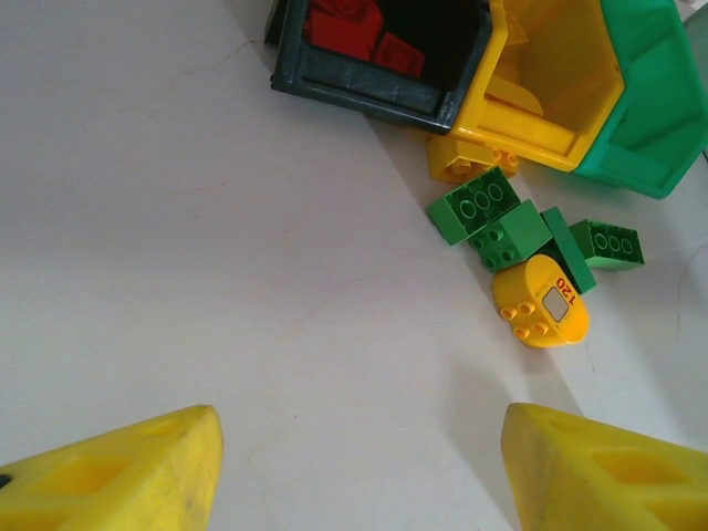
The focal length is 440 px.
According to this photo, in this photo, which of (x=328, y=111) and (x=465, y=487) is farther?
(x=328, y=111)

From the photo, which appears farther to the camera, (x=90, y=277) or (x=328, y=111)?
(x=328, y=111)

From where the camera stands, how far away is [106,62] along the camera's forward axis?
0.23 meters

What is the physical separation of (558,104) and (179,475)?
374 mm

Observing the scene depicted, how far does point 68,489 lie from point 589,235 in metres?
0.35

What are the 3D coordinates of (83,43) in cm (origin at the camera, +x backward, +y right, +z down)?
(-22.8, -14.4, -11.7)

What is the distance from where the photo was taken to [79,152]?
0.21 metres

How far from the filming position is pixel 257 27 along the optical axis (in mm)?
282

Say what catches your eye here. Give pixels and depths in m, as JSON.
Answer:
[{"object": "table", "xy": [166, 221], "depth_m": 0.220}, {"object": "yellow bin", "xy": [553, 66], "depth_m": 0.355}]

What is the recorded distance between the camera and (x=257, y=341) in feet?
0.73

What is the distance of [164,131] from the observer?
234 mm

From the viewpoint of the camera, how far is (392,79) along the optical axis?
0.860ft

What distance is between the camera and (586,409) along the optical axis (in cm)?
31.0

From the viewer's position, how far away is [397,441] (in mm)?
240

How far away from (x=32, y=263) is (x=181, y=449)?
0.16m

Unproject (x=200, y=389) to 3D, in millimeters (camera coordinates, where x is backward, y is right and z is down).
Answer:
(-204, -73, 59)

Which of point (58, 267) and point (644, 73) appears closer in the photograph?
point (58, 267)

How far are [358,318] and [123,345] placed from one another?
121mm
